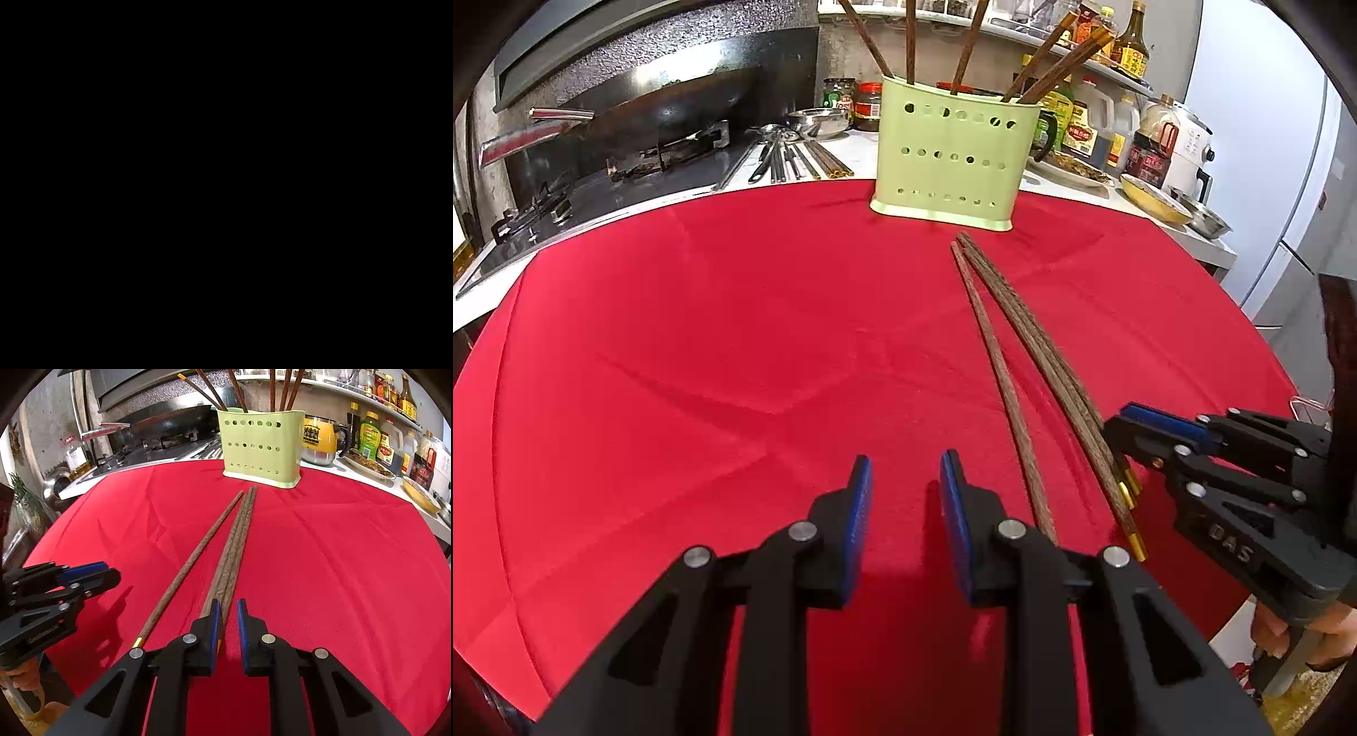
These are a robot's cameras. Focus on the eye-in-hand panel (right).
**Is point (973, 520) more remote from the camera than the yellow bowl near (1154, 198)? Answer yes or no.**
no

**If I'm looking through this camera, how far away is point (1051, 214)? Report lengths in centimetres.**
36.3cm, roughly.

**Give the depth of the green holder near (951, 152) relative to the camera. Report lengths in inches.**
Close to 9.9in.

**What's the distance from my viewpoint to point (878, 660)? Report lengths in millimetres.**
Looks like 98mm.

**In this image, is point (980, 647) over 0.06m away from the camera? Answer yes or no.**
yes

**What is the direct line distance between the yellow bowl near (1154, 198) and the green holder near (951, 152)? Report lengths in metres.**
About 0.520m, straight-line.

